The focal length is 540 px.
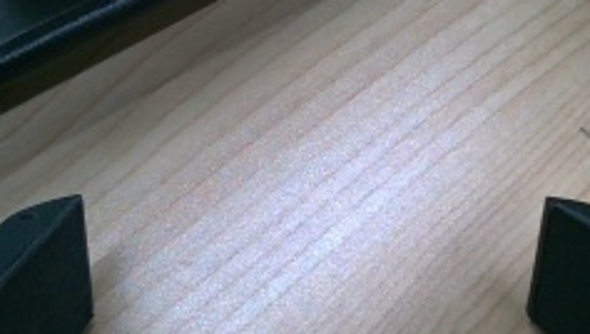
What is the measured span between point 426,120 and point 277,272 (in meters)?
0.05

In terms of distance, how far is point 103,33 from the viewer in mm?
117

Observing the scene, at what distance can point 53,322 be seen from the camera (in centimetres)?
7.3

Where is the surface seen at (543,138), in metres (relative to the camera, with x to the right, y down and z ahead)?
(0.057, -0.006, 0.128)

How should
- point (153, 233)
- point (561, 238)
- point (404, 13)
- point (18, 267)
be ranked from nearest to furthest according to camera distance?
1. point (18, 267)
2. point (561, 238)
3. point (153, 233)
4. point (404, 13)

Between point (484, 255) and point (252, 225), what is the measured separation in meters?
0.05

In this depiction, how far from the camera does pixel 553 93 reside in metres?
0.14

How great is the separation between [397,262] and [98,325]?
59 millimetres

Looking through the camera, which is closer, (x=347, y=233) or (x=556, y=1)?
(x=347, y=233)

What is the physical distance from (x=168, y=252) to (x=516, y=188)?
0.07 m

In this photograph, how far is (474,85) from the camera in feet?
0.44

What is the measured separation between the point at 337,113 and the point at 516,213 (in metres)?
0.04

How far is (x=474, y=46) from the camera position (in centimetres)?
14.3

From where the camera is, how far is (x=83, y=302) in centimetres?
9.0

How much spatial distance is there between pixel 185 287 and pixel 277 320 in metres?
0.02

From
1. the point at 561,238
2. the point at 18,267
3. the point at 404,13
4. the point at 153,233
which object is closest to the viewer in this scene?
the point at 18,267

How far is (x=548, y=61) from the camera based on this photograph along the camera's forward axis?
0.464ft

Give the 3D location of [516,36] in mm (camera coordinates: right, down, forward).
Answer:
(57, -34, 146)

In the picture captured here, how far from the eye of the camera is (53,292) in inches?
2.88

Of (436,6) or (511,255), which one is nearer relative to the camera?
(511,255)

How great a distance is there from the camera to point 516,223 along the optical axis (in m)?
0.12

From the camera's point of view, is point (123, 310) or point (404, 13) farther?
point (404, 13)

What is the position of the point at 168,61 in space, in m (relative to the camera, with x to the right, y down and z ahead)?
(-0.031, -0.026, 0.132)
